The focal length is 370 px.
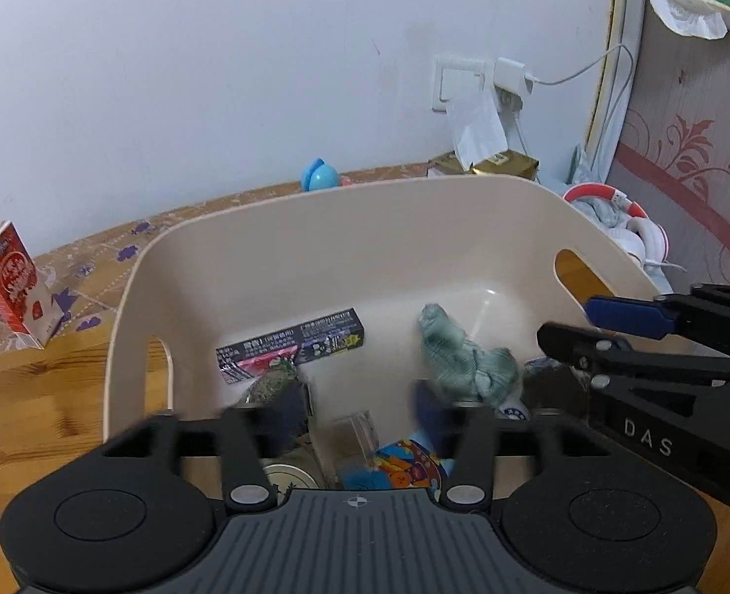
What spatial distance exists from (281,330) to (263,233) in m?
0.077

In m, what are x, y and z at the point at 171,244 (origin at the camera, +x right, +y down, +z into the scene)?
(-0.123, -0.033, 0.209)

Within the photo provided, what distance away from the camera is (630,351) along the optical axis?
4.44 inches

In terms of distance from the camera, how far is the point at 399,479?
0.648 feet

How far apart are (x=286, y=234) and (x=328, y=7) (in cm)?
34.0

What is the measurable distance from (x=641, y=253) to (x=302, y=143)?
526 mm

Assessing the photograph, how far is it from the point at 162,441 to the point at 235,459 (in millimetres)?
21

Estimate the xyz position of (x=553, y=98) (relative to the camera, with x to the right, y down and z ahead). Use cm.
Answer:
(35.3, -37.0, 54.2)

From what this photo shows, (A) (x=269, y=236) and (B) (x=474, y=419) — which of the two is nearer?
(B) (x=474, y=419)

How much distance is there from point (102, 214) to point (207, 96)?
232 millimetres

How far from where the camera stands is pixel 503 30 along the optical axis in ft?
1.415

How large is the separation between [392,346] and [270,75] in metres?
0.369

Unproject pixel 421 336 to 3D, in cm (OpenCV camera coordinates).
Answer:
(4.5, 3.1, 28.6)

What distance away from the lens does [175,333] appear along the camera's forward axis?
217 mm

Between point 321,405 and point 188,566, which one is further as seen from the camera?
point 321,405

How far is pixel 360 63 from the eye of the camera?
0.422 m

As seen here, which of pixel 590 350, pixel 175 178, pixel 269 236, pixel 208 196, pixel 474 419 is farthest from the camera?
pixel 208 196

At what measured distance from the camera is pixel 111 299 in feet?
1.078

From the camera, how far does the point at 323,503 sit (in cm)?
5.8

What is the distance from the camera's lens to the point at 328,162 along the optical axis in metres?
0.511

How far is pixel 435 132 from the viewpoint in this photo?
0.532m

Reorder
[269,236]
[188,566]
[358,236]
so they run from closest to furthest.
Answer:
[188,566] → [269,236] → [358,236]
